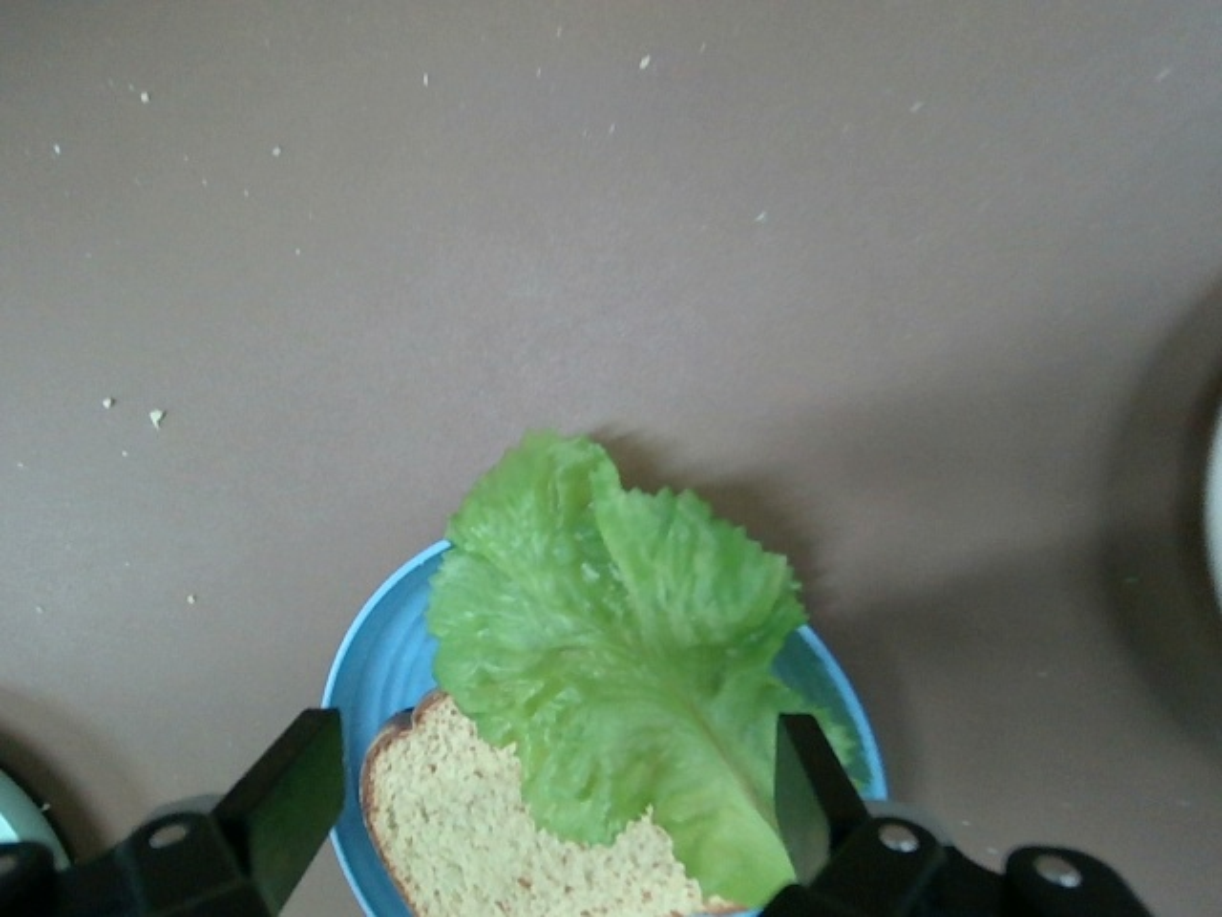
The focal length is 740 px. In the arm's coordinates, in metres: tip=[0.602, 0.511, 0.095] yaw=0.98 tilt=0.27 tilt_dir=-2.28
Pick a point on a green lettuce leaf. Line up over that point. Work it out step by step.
Green lettuce leaf: at (608, 621)
Spot straight below the gripper: (626, 650)
Gap right in the picture ≈ -0.006 m
Gap up in the picture ≈ 0.008 m
Picture right, in the arm's axes = (cos(yaw), sin(yaw)) = (cos(0.98), sin(0.98)) = (0.557, 0.830)
Picture up, in the arm's axes = (-sin(yaw), cos(yaw)) = (-0.830, 0.557)
Move = gap right · picture right + gap up · picture up = -0.006 · (0.557, 0.830) + 0.008 · (-0.830, 0.557) = (-0.010, -0.001) m
Target = tip + move = (0.602, 0.511) + (-0.010, -0.001) = (0.592, 0.510) m
Length of the move = √((-0.010)² + (-0.001)²) = 0.010 m
Already lined up (within 0.02 m)? 0.010 < 0.02, so yes
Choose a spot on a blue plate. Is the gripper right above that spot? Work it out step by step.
Blue plate: at (379, 679)
Spot straight below the gripper: (626, 650)
Gap right in the picture ≈ -0.097 m
Gap up in the picture ≈ -0.026 m
Picture right, in the arm's axes = (cos(yaw), sin(yaw)) = (cos(0.98), sin(0.98)) = (0.557, 0.830)
Picture up, in the arm's axes = (-sin(yaw), cos(yaw)) = (-0.830, 0.557)
Move = gap right · picture right + gap up · picture up = -0.097 · (0.557, 0.830) + (-0.026) · (-0.830, 0.557) = (-0.032, -0.095) m
Target = tip + move = (0.602, 0.511) + (-0.032, -0.095) = (0.570, 0.416) m
Length of the move = √((-0.032)² + (-0.095)²) = 0.100 m
Lined up (within 0.02 m)? 0.100 ≥ 0.02, so no
